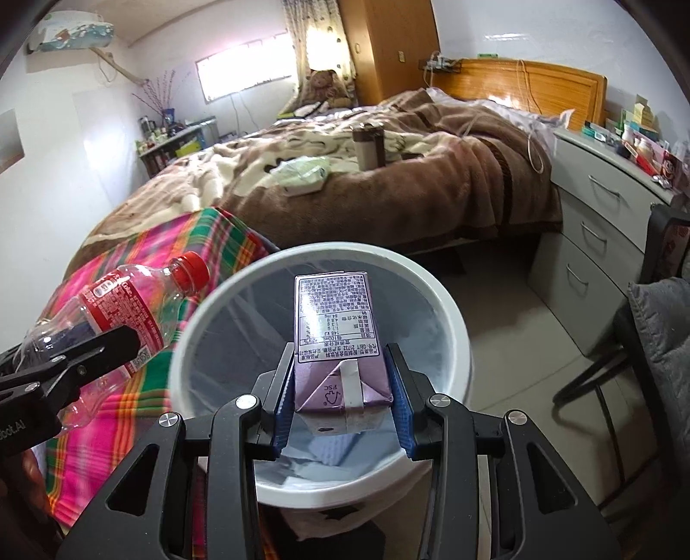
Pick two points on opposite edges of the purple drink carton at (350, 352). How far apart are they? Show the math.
True size ≈ 3.3 cm
Endpoints: (296, 354), (382, 352)
Size in the image = √((382 - 296)² + (354 - 352)²) = 86 px
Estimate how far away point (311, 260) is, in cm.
27.8
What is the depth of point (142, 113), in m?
1.640
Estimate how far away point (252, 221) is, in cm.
55.4
